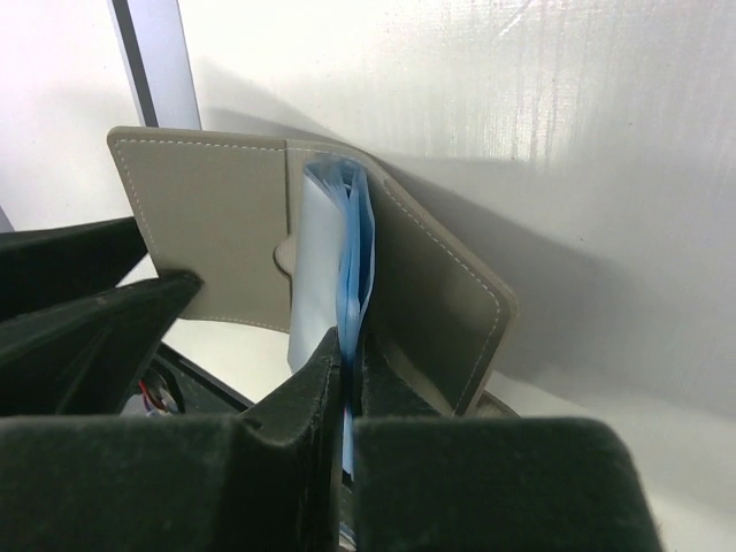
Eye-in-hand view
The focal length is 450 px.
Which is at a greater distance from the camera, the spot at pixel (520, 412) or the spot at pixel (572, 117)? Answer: The spot at pixel (520, 412).
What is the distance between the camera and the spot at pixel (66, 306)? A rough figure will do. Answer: 0.16 metres.
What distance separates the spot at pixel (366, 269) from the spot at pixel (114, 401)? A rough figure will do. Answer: 0.13 metres.
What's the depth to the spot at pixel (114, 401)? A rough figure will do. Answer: 0.19 metres.
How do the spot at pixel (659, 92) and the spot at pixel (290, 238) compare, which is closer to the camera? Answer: The spot at pixel (659, 92).
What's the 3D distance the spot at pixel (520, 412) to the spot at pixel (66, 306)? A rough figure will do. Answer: 0.17 metres.
